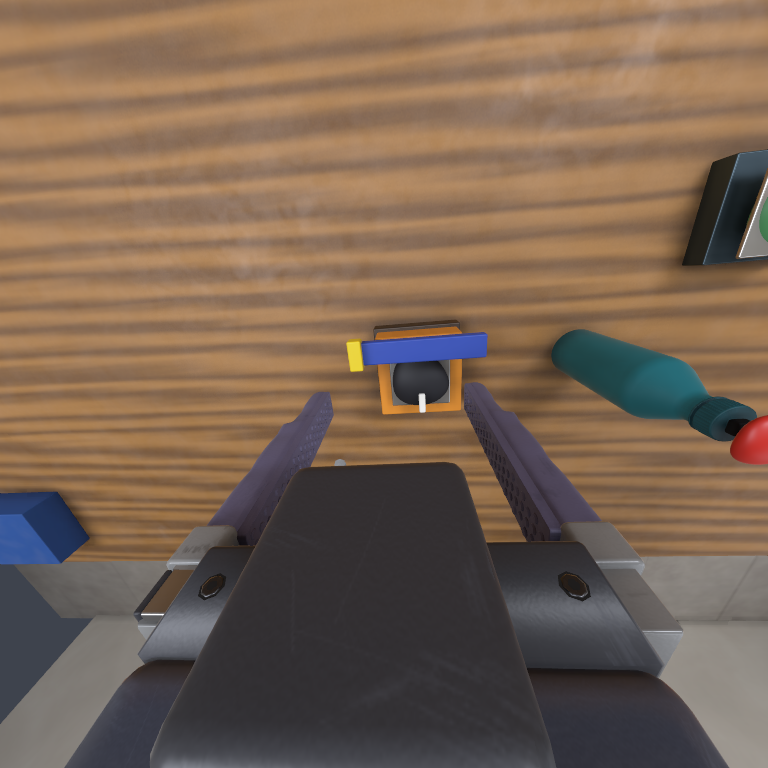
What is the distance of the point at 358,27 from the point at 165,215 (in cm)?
31.3

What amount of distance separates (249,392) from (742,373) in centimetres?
75.8

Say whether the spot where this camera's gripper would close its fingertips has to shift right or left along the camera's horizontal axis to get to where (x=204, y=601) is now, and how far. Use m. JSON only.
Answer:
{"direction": "left", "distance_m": 0.041}

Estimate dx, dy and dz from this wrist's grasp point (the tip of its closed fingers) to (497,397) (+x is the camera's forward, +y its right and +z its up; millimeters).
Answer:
(270, 174, -12)

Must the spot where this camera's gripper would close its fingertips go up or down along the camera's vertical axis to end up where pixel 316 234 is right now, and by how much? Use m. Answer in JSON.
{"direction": "up", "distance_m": 0.208}

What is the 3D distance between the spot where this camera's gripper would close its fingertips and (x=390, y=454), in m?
0.344

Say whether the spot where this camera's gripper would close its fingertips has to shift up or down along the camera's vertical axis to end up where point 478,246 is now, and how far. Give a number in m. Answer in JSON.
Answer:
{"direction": "up", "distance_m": 0.190}

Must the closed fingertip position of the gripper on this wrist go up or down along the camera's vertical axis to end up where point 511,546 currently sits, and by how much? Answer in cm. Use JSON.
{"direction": "down", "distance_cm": 2.3}

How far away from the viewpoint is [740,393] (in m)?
0.415

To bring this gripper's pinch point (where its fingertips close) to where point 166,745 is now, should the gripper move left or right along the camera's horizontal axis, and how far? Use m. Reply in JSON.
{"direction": "left", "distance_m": 0.025}

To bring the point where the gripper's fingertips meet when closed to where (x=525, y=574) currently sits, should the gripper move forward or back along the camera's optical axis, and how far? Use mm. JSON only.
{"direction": "back", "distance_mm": 118}

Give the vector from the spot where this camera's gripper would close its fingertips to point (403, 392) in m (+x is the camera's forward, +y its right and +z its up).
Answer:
(0.178, 0.017, -0.001)

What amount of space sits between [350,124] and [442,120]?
0.347 feet

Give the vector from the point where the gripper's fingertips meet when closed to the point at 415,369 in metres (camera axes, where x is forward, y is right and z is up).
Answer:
(0.166, 0.031, 0.027)

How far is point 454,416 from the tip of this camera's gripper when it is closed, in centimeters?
31.1

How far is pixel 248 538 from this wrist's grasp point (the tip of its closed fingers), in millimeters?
107

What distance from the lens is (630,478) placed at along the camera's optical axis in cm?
48.4

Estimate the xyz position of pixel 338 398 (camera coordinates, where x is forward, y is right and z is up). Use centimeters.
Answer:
(45.4, -7.6, -2.4)

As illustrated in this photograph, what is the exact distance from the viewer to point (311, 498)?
4.3 centimetres

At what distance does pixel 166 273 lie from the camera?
392mm
